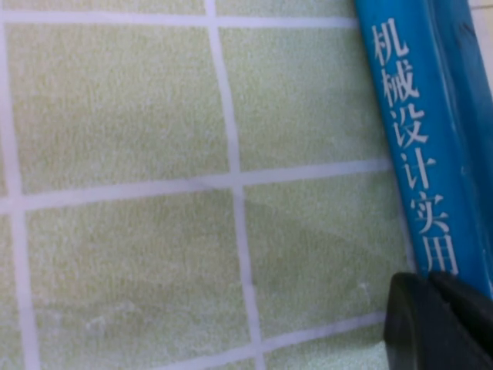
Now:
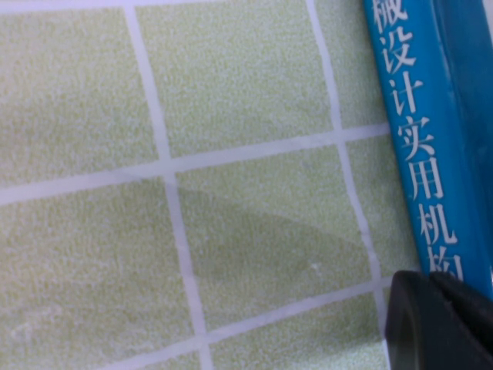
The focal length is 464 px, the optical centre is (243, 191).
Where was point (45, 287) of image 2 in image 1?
[120, 283]
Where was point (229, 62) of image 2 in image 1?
[298, 87]
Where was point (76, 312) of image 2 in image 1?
[146, 310]
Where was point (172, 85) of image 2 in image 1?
[246, 104]
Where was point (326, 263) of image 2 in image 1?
[374, 283]
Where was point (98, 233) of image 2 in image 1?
[171, 237]
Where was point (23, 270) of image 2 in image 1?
[102, 266]
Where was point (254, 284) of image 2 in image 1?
[307, 298]
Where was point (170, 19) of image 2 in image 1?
[249, 43]
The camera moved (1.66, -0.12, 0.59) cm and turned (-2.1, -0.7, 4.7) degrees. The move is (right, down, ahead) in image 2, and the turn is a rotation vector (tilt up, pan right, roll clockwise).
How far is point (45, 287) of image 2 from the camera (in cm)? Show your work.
Match in image 1: (120, 283)
Lens distortion: small
Corrected for the turn = (120, 283) rotated by (2.1, 0.7, -4.7) degrees = (134, 275)
Disparity in x = 134 - 45 = 89 px
Pixels from centre = 134 - 243 = -109 px
Depth = (focal length * move right - pixels from centre * move ahead) / disparity = (464 * 1.66 - (-109) * 0.59) / 89 = (770.24 - (-64.31)) / 89 = 834.55 / 89 = 9.4 cm
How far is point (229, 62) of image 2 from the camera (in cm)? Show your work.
Match in image 1: (298, 87)
Lens distortion: small
Corrected for the turn = (298, 87) rotated by (2.1, 0.7, -4.7) degrees = (295, 64)
Disparity in x = 295 - 229 = 66 px
Pixels from centre = 295 - 243 = 52 px
Depth = (focal length * move right - pixels from centre * move ahead) / disparity = (464 * 1.66 - 52 * 0.59) / 66 = (770.24 - 30.68) / 66 = 739.56 / 66 = 11.2 cm
